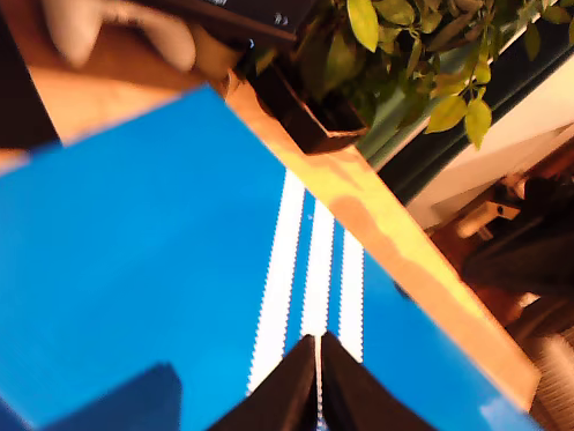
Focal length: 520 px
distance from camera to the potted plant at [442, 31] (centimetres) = 60.0
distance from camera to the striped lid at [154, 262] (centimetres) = 22.5
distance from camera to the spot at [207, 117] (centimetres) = 32.0
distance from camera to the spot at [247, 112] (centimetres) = 62.1
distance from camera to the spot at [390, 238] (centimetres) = 64.9
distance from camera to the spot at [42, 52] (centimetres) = 45.6
